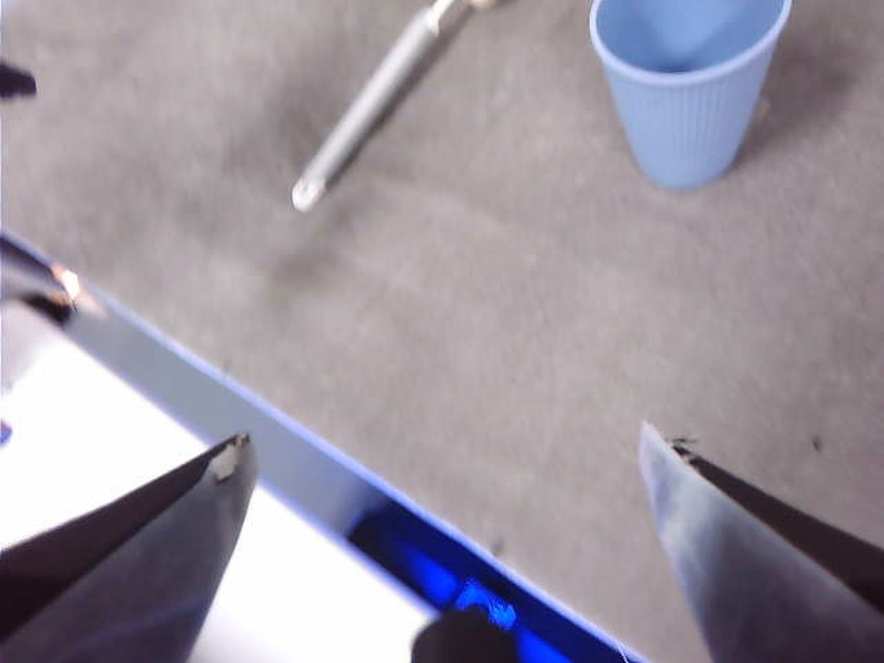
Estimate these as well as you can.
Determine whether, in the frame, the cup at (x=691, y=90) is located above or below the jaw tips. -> Above
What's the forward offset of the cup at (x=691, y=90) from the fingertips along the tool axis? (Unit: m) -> About 0.18 m
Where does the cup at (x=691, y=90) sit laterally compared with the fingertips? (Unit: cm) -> 11 cm right
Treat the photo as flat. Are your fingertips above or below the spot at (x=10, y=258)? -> Below
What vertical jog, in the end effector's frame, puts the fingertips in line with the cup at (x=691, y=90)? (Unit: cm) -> 7 cm up
